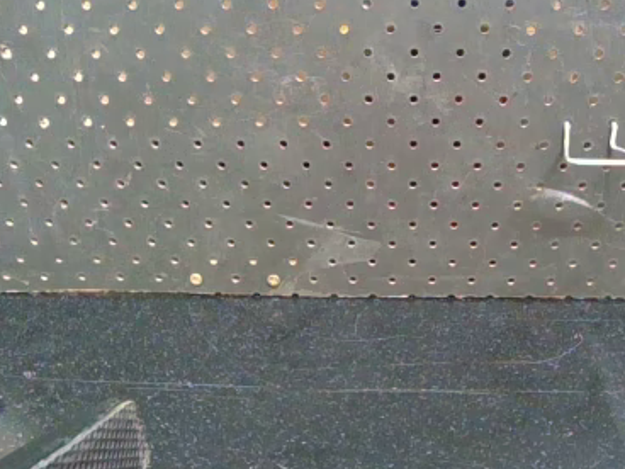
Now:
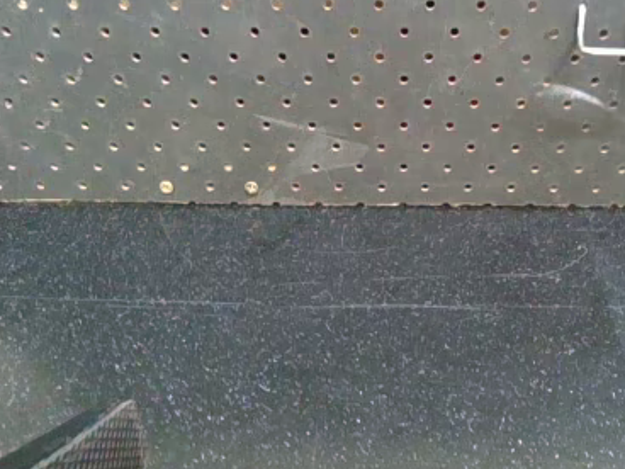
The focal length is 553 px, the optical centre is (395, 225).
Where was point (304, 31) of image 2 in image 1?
[326, 144]
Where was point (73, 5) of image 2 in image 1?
[130, 123]
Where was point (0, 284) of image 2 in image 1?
[41, 367]
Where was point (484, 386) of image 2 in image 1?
[488, 466]
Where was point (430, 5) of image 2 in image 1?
[435, 123]
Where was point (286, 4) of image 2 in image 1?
[311, 121]
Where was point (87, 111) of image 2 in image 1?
[132, 211]
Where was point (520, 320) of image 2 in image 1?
[521, 404]
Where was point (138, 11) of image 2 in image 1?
[184, 127]
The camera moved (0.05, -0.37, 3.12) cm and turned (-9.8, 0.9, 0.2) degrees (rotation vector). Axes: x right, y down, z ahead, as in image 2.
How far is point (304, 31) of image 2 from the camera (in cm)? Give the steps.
Same point in image 1: (326, 144)
Lens distortion: small
With the camera's turn undone = (326, 144) rotated by (9.8, -0.9, -0.2) degrees = (314, 44)
Shift in y = 44 - 31 = 13 px
Pixels from centre = 44 - 225 = -181 px
Depth = (focal length * move down - pixels from centre * move ahead) / shift = (553 * (-0.37) - (-181) * 3.12) / 13 = (-204.61 - (-564.72)) / 13 = 360.11 / 13 = 27.7 cm
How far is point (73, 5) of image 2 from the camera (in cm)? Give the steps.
Same point in image 1: (130, 123)
Lens distortion: small
With the camera's turn undone = (130, 123) rotated by (9.8, -0.9, -0.2) degrees = (106, 21)
Shift in x = 106 - 73 = 33 px
Pixels from centre = 106 - 395 = -289 px
Depth = (focal length * move right - pixels from centre * move ahead) / shift = (553 * 0.05 - (-289) * 3.12) / 33 = (27.65 - (-901.68)) / 33 = 929.33 / 33 = 28.2 cm
